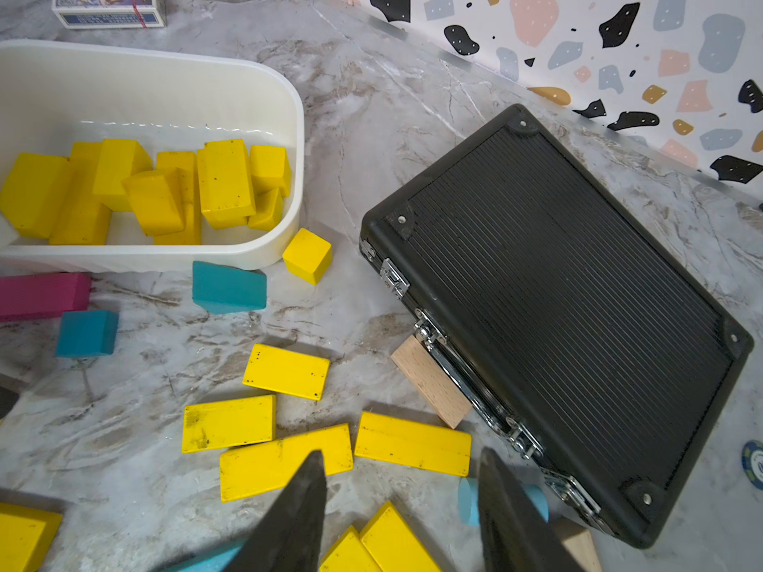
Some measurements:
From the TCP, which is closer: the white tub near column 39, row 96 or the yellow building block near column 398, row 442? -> yellow building block
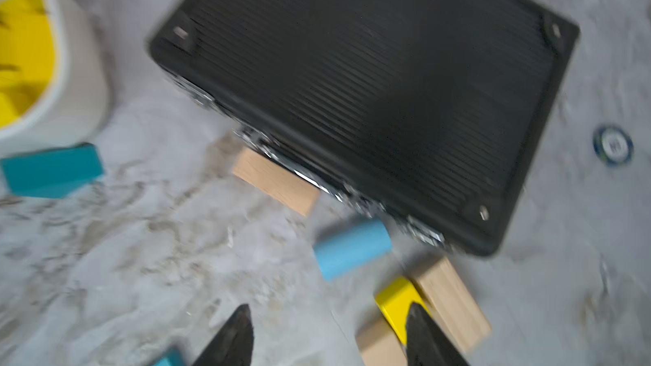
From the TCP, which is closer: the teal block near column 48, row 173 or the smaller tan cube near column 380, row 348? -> smaller tan cube
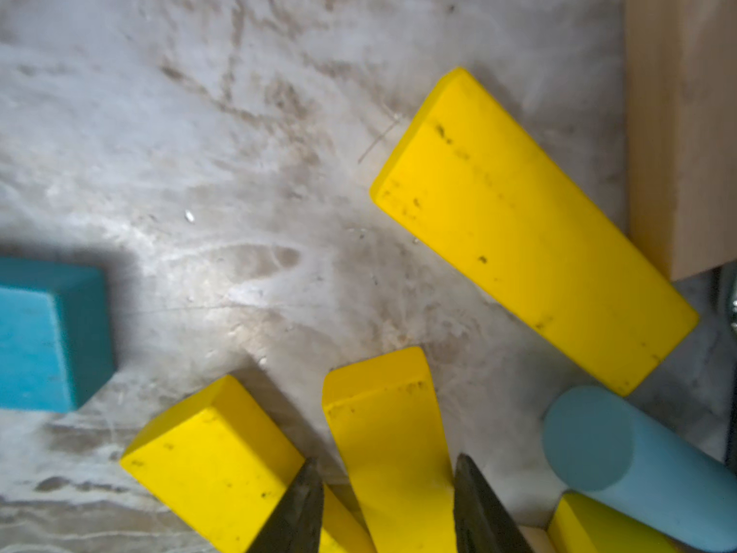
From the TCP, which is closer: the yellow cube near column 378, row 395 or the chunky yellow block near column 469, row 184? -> yellow cube
